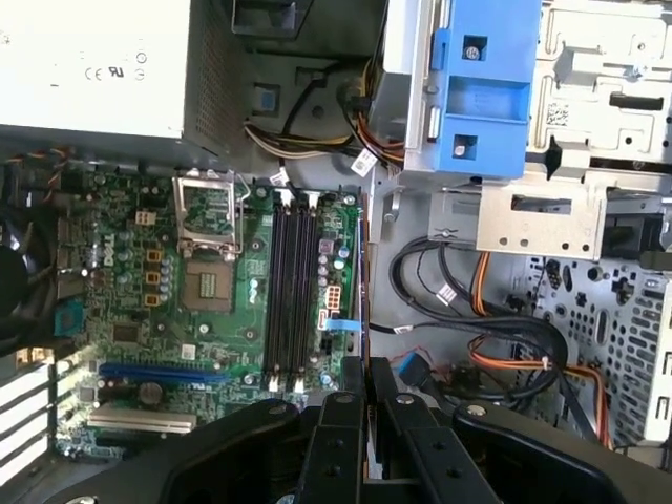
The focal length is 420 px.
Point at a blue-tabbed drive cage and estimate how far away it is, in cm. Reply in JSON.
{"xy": [484, 53], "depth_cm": 18.3}
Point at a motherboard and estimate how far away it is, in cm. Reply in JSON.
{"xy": [215, 307], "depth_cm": 34.2}
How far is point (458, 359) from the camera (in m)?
0.361
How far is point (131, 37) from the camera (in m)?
0.190
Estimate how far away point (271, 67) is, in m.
0.337
